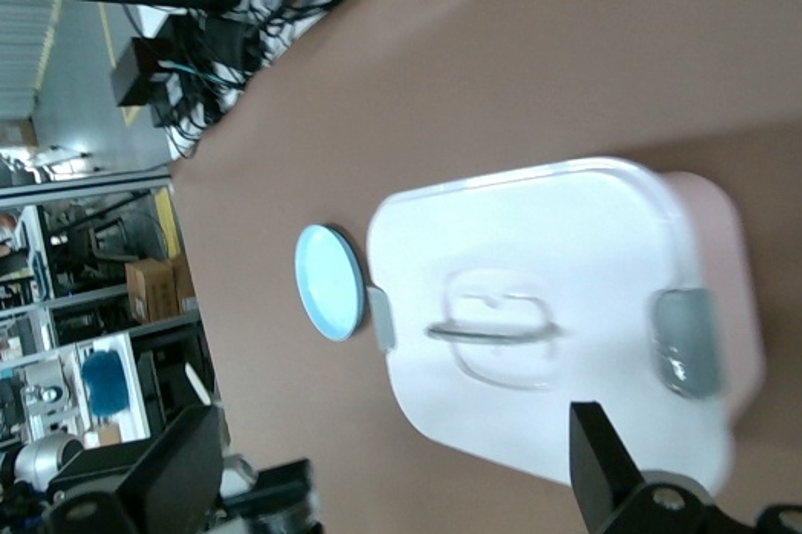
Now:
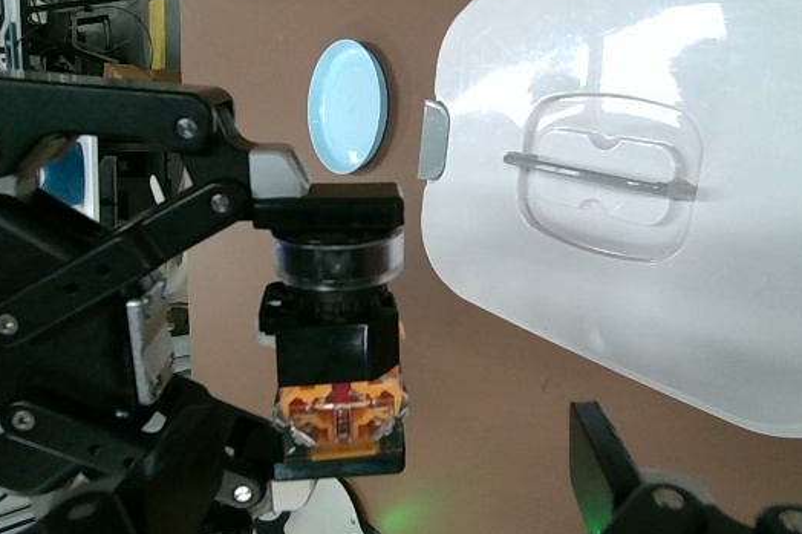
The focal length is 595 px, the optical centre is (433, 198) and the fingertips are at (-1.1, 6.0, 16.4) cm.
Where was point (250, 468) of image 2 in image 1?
out of view
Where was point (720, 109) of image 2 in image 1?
[553, 269]
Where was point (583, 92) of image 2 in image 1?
[472, 267]
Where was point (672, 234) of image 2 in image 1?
[555, 365]
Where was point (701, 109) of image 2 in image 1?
[543, 270]
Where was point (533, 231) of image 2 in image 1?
[467, 378]
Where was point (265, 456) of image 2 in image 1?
out of view
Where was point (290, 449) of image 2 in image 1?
out of view
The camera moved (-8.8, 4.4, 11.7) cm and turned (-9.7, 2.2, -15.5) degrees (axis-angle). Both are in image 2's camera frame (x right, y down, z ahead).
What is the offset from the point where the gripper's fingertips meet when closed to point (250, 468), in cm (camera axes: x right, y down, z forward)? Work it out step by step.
In image 1: out of view, so can't triangulate
Depth by eye ≈ 16.0 cm
Right of the camera ≈ -5.0 cm
Down from the camera ≈ 7.4 cm
From the fingertips = (right, down, depth) - fingertips = (-5.0, 7.4, 16.0) - (-1.1, 6.0, 16.4) = (-3.9, 1.4, -0.4) cm
Would the fingertips close on that exact spot? maybe
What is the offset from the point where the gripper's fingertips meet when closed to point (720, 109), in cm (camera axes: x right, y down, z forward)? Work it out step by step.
In image 1: (553, 269)
Lens distortion: small
Corrected for the turn = (553, 269) rotated by (9.7, -2.2, 15.5) degrees = (519, 195)
Shift in x = 519 - 720 = -201 px
Pixels from centre = 519 - 433 = 86 px
Depth = (focal length · move right - pixels from centre · move ahead) / shift = (595 · (-8.8) - 86 · 11.7) / (-201) = (-5236 - 1006.2) / (-201) = -6242.2 / (-201) = 31.1 cm
Right of the camera = (x - centre x) · depth / focal length = (720 - 433) · 31.1 / 595 = 15.0 cm
Down from the camera = (y - centre y) · depth / focal length = (109 - 198) · 31.1 / 595 = -4.7 cm
From the fingertips = (right, down, depth) - fingertips = (15.0, -4.7, 31.1) - (-1.1, 6.0, 16.4) = (16.1, -10.7, 14.7) cm
Would the fingertips close on that exact spot? no
